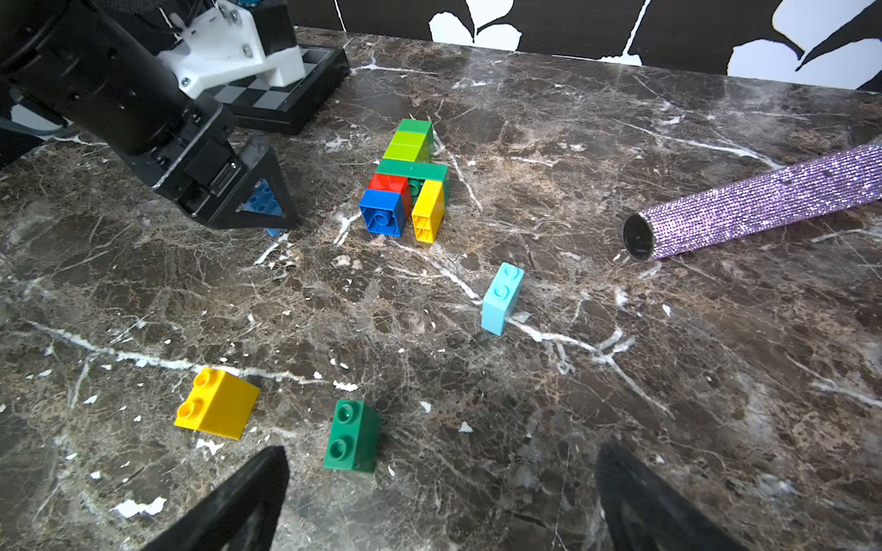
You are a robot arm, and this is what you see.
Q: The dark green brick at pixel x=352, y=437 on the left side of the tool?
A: Yes.
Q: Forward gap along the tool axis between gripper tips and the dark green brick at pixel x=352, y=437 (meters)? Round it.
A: Approximately 0.05 m.
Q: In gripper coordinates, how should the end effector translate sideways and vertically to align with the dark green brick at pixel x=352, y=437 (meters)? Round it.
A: 0.04 m left and 0.05 m down.
